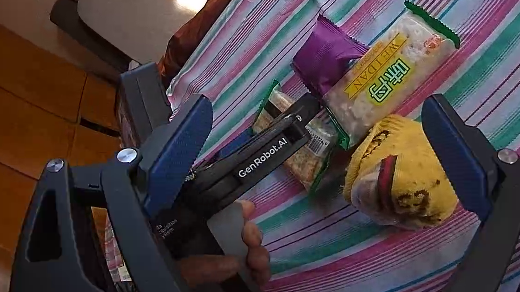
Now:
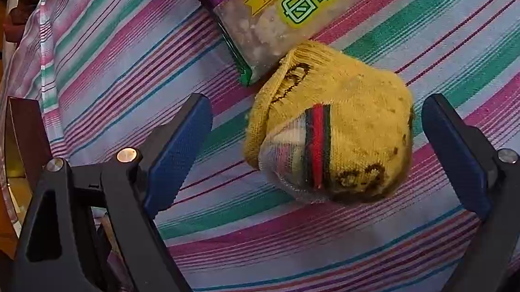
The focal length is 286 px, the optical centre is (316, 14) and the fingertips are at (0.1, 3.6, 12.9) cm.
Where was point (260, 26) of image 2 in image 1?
[355, 106]
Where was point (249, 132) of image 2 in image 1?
[346, 178]
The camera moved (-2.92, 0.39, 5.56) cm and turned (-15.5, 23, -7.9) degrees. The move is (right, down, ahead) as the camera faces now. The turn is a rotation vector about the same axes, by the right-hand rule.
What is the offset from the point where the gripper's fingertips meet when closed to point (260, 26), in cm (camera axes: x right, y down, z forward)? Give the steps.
Same point in image 1: (355, 106)
Lens distortion: too large to triangulate
Estimated depth ≈ 13.7 cm
Right of the camera = (x − centre x) × depth ÷ focal length = (260 − 316) × 13.7 ÷ 286 = -2.7 cm
Down from the camera = (y − centre y) × depth ÷ focal length = (26 − 14) × 13.7 ÷ 286 = 0.6 cm
Offset = (right, down, depth) − fingertips = (-2.7, 0.6, 13.7) − (0.1, 3.6, 12.9) = (-2.8, -3.0, 0.8) cm
Between the fingers? no
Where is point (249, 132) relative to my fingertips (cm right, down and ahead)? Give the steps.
Same point in image 1: (346, 178)
Lens distortion: too large to triangulate
Estimated depth ≈ 11.0 cm
Right of the camera ≈ -2.8 cm
Down from the camera ≈ 4.9 cm
Offset = (right, down, depth) − fingertips = (-2.8, 4.9, 11.0) − (0.1, 3.6, 12.9) = (-2.9, 1.3, -1.9) cm
Between the fingers? maybe
